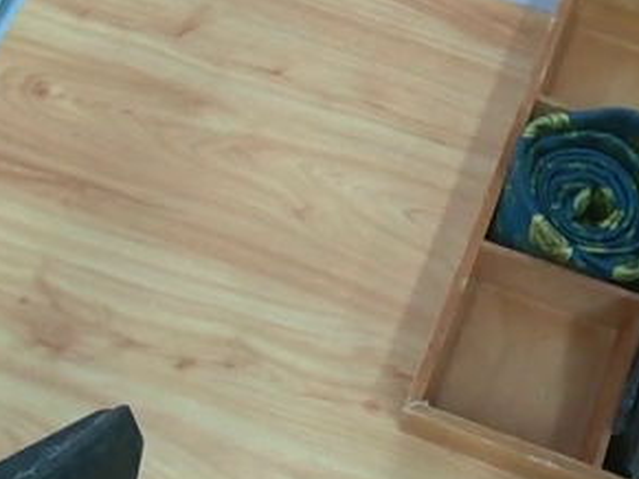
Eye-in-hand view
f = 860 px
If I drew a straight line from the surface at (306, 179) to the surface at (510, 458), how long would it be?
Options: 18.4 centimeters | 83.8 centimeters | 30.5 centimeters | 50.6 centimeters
18.4 centimeters
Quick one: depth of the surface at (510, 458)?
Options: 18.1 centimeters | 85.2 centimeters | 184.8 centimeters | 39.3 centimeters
39.3 centimeters
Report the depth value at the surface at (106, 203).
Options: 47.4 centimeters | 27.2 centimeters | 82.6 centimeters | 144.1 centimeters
47.4 centimeters
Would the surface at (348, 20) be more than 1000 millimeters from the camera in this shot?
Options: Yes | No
No
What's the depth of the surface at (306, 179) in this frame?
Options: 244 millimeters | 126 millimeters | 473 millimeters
473 millimeters
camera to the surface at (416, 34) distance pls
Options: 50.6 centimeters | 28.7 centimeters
50.6 centimeters
